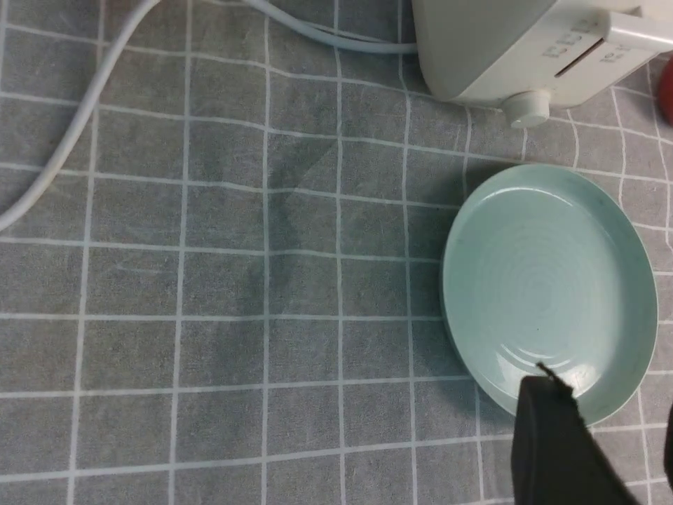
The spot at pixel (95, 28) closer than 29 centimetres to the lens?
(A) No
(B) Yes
A
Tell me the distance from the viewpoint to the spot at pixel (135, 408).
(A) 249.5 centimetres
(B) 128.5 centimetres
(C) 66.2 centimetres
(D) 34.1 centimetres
D
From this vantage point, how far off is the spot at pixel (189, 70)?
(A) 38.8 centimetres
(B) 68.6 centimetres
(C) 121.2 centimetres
A
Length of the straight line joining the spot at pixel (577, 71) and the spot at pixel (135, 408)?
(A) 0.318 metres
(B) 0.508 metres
A
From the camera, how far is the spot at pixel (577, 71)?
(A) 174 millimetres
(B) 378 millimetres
B
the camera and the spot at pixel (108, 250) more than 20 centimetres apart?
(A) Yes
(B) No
A
